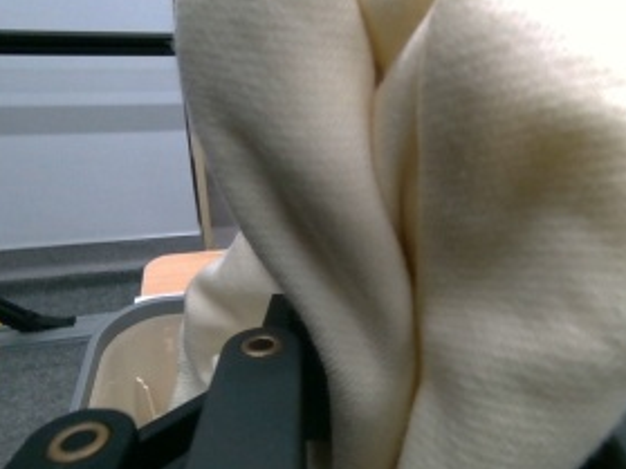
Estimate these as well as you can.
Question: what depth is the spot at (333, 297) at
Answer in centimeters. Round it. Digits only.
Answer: 7

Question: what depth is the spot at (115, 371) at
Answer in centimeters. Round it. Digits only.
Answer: 28

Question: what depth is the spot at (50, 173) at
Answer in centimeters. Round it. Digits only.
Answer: 139

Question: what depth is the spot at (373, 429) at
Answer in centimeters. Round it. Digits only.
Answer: 7

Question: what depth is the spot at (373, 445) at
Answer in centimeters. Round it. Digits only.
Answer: 8

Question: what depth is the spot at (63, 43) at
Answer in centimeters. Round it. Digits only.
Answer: 98

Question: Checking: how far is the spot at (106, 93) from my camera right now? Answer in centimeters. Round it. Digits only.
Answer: 131

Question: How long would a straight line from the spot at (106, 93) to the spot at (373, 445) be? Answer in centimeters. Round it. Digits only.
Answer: 141

